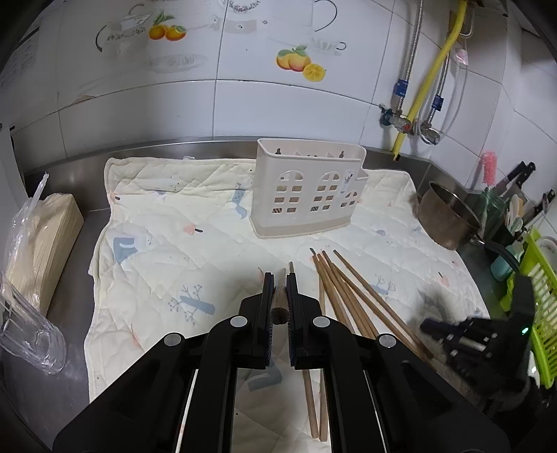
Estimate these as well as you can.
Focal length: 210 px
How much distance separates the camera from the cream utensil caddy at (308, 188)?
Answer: 11.9 in
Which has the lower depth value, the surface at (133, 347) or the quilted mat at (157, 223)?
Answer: the surface at (133, 347)
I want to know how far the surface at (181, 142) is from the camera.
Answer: 12.8 in
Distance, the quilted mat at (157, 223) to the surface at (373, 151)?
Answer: 19.2 in
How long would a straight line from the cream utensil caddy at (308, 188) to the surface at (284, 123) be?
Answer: 6.8 in
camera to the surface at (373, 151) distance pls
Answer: 18.3 in
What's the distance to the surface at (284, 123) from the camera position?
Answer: 15.2 in
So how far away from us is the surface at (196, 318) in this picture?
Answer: 8.8 in
